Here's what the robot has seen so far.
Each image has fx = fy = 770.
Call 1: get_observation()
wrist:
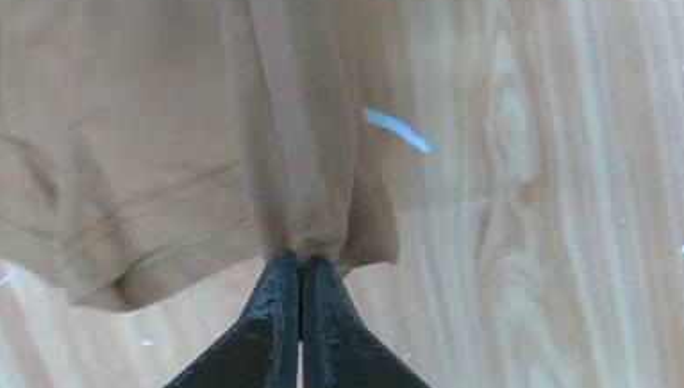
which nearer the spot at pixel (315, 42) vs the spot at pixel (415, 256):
the spot at pixel (315, 42)
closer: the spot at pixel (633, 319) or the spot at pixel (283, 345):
the spot at pixel (283, 345)
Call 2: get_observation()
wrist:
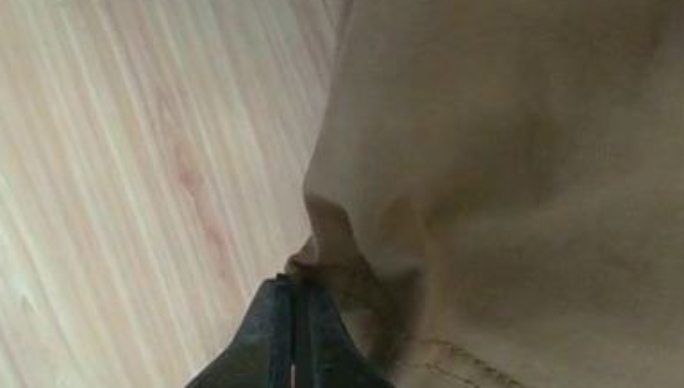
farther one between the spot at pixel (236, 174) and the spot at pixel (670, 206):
the spot at pixel (236, 174)
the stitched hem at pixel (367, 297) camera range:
6 in
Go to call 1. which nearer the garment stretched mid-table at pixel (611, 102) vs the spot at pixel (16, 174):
the garment stretched mid-table at pixel (611, 102)
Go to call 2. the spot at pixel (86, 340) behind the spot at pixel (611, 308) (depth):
5 in
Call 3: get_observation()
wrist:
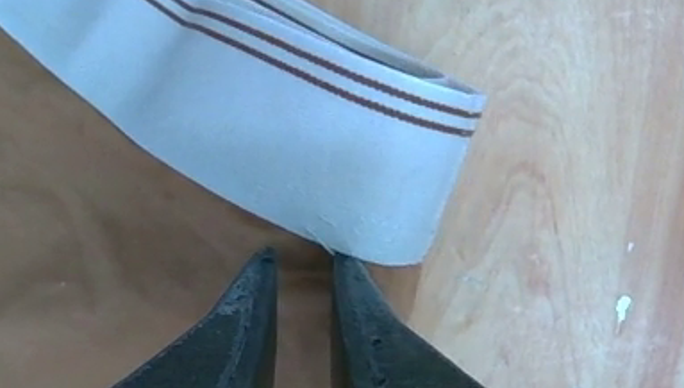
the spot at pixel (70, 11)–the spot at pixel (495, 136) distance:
4 in
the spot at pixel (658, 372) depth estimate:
8 in
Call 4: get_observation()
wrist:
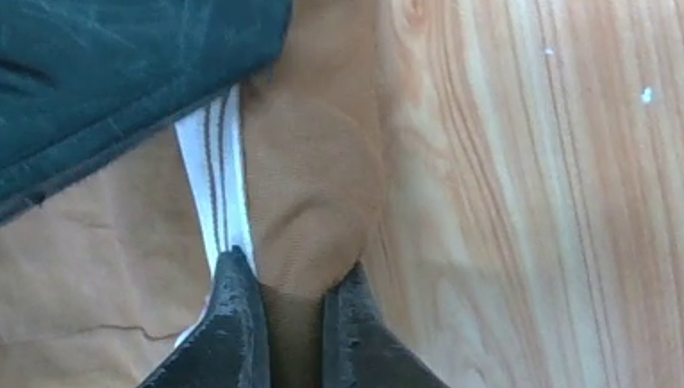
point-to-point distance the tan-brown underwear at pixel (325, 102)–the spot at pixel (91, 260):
4 in
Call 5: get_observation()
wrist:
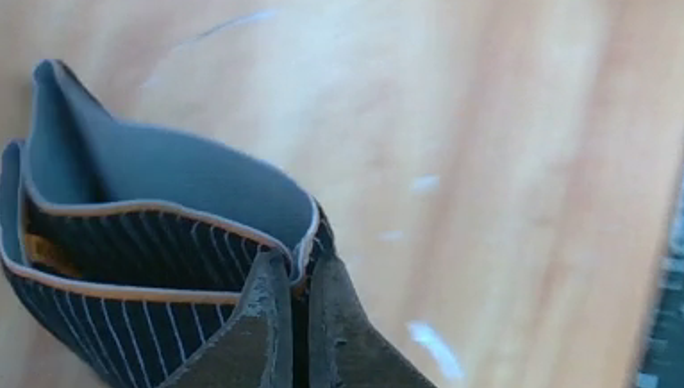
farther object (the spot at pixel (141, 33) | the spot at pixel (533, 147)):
the spot at pixel (533, 147)
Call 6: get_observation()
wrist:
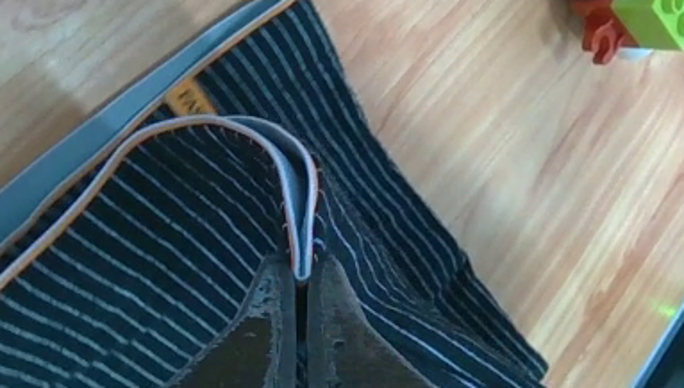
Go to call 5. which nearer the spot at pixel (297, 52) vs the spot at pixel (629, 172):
the spot at pixel (297, 52)
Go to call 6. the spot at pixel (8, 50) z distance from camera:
8 in
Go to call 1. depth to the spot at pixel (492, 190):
8 in
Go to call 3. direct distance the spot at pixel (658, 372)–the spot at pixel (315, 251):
4 in
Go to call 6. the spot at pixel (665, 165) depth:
17 in
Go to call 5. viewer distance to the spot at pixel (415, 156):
13 in
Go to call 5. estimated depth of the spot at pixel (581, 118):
14 in
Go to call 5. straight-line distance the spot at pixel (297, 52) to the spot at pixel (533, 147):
5 in
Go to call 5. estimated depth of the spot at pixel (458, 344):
13 in
